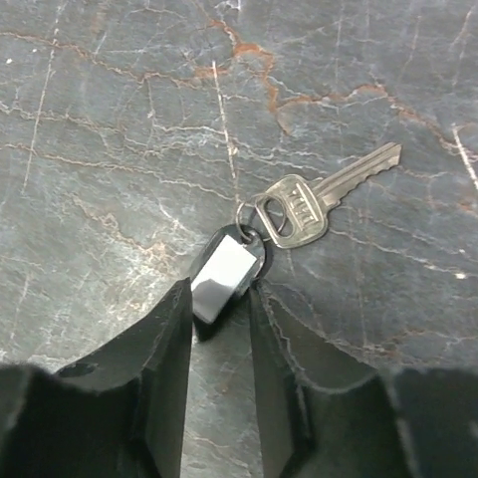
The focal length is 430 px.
Turned a quarter turn clockwise, would the black-tagged metal key located at (231,263) sit above the small metal key located at (307,199) in the picture?
1) yes
2) no

1

Suppose the robot spins its wrist half a turn around the camera's viewing axis. Would the small metal key located at (307,199) then appear left or right of the black-tagged metal key located at (231,263)?
1) left
2) right

1

